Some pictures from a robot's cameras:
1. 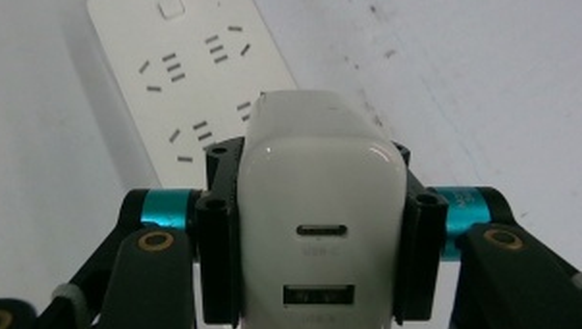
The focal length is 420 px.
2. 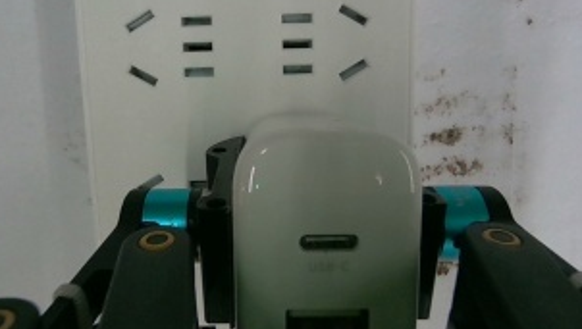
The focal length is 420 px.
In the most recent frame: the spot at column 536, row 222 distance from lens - 0.149m
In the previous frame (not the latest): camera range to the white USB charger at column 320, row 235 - 0.078m
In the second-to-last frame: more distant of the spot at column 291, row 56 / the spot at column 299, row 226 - the spot at column 291, row 56
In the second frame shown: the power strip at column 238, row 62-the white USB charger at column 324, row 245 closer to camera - the white USB charger
